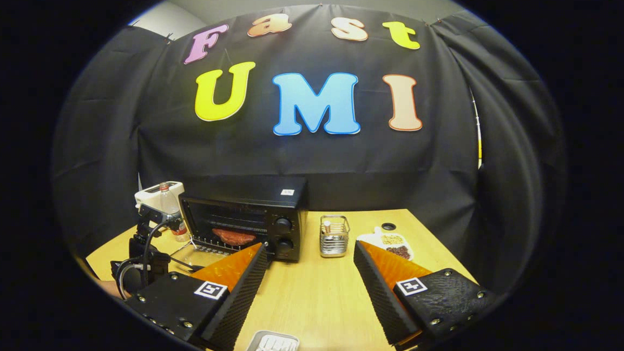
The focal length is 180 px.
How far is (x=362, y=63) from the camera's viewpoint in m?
0.561

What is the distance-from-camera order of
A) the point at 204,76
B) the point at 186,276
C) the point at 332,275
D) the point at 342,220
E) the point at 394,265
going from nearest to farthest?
the point at 186,276 → the point at 394,265 → the point at 332,275 → the point at 342,220 → the point at 204,76

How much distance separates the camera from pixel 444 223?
2.044 ft

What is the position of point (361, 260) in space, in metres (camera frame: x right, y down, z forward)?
(0.039, 0.075, 0.116)

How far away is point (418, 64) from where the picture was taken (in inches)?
20.77

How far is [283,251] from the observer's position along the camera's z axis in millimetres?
352

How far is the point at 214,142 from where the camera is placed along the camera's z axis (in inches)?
26.51

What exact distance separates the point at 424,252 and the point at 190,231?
65.7 cm

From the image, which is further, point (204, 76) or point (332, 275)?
point (204, 76)

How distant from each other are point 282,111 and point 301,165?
25.6 centimetres

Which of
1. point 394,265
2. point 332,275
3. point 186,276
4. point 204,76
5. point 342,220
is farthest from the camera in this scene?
point 204,76

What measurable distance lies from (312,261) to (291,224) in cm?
14.0

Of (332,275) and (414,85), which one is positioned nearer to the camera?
(332,275)

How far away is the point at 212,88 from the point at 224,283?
854 mm

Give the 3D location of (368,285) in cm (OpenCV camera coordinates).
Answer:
(4.0, 8.7, 9.2)

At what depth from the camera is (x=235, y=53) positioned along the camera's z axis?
1.881 ft

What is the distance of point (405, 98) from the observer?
0.576m

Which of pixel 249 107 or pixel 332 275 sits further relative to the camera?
pixel 249 107

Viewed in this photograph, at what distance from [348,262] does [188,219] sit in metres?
0.440

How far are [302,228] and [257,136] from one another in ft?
1.523

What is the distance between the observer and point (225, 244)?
1.263ft

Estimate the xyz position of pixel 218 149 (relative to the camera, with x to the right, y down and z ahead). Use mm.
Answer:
(-411, -130, 679)

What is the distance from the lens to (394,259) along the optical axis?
9.8cm
